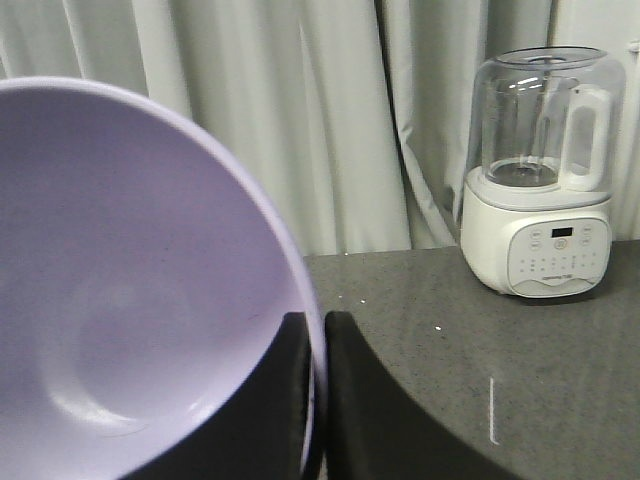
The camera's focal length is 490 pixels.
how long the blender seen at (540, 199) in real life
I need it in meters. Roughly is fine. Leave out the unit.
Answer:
0.40
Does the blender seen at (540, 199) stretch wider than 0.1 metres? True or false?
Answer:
True
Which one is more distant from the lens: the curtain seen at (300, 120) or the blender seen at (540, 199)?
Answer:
curtain
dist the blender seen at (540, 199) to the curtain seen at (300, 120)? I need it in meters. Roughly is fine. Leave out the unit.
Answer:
0.42
